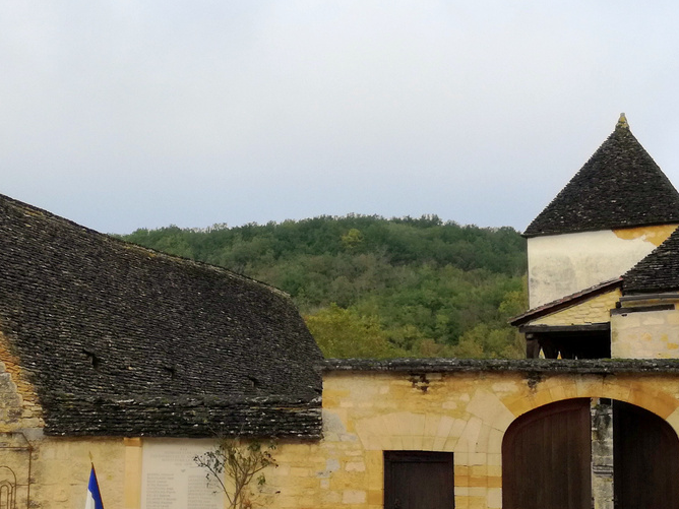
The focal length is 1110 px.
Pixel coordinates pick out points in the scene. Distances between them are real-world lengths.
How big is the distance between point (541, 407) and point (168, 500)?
5.44m

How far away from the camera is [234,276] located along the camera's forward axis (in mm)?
29851

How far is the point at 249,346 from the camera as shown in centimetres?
2556

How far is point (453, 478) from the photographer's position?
14.9 metres

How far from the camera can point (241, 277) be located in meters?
30.3

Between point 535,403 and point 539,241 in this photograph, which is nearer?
point 535,403

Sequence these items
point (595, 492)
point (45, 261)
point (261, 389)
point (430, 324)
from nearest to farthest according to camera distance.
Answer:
point (595, 492)
point (45, 261)
point (261, 389)
point (430, 324)

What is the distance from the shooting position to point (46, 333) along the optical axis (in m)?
17.8

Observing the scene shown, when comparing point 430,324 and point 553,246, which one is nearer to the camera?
point 553,246

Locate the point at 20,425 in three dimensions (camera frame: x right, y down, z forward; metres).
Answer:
(-4.70, 2.52, 16.07)

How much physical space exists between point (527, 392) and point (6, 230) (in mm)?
10019

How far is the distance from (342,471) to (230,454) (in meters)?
1.60

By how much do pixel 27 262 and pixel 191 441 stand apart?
5.59 meters

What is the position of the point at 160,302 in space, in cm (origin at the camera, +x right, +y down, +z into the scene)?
(-380, 102, 2329)

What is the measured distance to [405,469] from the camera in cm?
1507

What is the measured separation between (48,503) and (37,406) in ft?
4.65

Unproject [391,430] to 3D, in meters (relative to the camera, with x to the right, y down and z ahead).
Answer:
(0.71, 2.39, 15.01)

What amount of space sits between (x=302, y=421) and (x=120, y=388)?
434 cm

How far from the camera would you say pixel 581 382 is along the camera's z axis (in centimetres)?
1467

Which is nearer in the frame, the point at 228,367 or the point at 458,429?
the point at 458,429

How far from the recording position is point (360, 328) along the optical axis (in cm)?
4261

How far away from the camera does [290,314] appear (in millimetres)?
31640

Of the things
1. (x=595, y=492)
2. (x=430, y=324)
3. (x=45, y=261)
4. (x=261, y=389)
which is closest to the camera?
(x=595, y=492)
